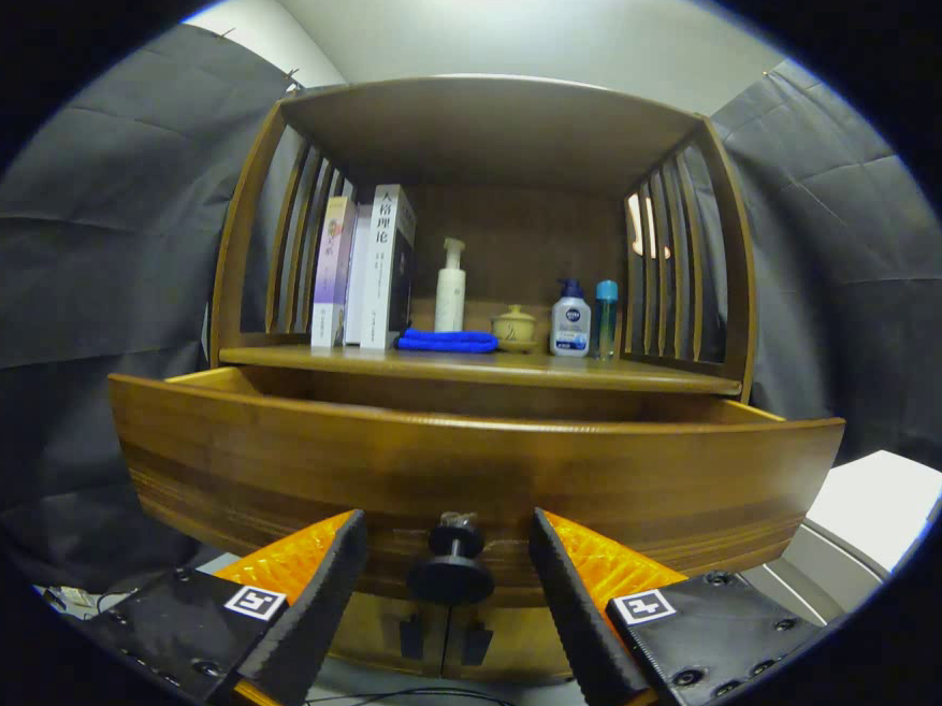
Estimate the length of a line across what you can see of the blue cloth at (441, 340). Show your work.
Real size: about 13.3 cm
Edges: (399, 339), (497, 342)
Size in pixels = sqrt((497 - 399)^2 + (342 - 339)^2) = 98 px
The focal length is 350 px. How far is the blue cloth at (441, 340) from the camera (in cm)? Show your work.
Distance = focal length * real size / size in pixels = 350 * 13.3 / 98 = 47.5 cm
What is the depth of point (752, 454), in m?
0.14
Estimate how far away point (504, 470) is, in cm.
14.9
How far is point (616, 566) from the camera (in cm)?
9.1
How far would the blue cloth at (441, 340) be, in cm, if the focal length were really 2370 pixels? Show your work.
Distance = focal length * real size / size in pixels = 2370 * 13.3 / 98 = 321.6 cm
